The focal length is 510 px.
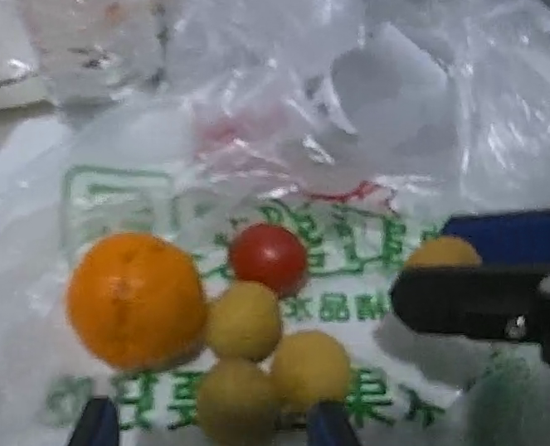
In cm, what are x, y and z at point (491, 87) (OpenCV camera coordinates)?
(9.0, -5.8, 19.3)

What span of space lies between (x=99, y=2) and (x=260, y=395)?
0.18 metres

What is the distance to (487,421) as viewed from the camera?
143 millimetres

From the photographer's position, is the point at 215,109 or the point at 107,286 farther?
the point at 215,109

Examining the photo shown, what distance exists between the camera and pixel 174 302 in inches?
5.76

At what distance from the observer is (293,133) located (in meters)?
0.16

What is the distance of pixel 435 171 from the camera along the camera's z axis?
19.4 cm

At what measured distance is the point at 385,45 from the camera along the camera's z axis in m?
0.18

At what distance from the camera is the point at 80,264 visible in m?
0.15

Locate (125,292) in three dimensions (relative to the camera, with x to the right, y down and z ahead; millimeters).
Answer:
(-43, 20, 140)

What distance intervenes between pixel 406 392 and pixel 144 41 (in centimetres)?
19.1

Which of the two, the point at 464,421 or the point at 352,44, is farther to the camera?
the point at 352,44

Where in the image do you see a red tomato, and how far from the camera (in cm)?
(269, 255), 17.4 cm

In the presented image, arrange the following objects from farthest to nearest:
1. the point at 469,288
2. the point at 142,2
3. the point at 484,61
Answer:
the point at 142,2 → the point at 484,61 → the point at 469,288

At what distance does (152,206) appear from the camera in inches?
7.30

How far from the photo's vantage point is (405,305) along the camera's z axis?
131mm

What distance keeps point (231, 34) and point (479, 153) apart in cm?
10.8

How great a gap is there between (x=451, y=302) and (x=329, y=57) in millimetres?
92
